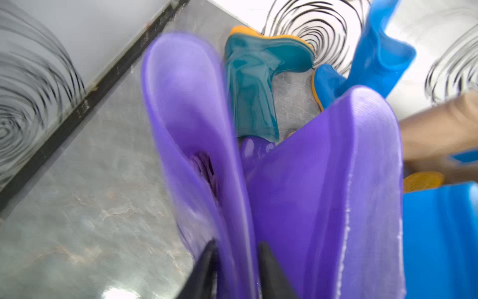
Relative to my fingertips, how far to the side is the glossy dark teal boot at column 259, row 56? Roughly is fine.
=> 5cm to the right
Using the camera on my hand, how far up or down is the glossy dark teal boot at column 259, row 56 from where I point? Roughly is fine.
=> 10cm up
So how far away from us is the glossy dark teal boot at column 259, row 56 in this picture? Roughly is fine.
=> 40cm
